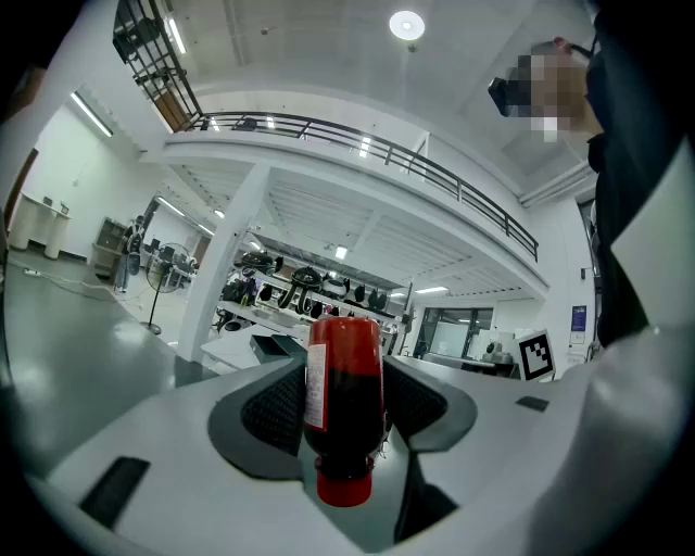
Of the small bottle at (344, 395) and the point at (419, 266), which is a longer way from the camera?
point at (419, 266)

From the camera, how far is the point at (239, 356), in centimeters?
61.5

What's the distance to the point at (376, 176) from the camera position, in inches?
66.8

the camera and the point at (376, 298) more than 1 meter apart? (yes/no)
yes

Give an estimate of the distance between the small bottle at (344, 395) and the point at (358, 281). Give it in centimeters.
230.9

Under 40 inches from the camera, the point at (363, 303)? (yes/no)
no

